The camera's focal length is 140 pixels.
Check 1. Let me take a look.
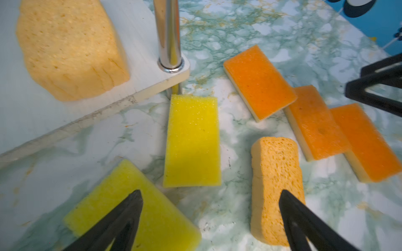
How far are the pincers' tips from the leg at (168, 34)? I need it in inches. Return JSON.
{"value_in": 5}

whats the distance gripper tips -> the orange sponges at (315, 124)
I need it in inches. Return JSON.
{"value_in": 8}

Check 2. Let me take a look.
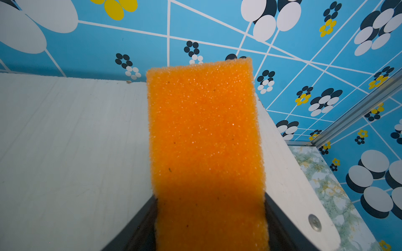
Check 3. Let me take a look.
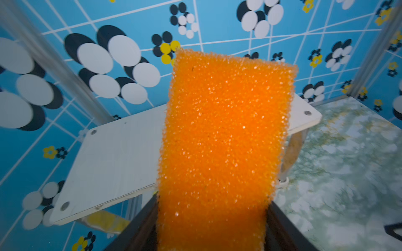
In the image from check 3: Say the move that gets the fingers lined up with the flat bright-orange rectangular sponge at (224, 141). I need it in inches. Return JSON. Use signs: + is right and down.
{"right_in": 0, "down_in": -2}

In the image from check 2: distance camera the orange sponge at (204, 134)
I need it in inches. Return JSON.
{"value_in": 3}

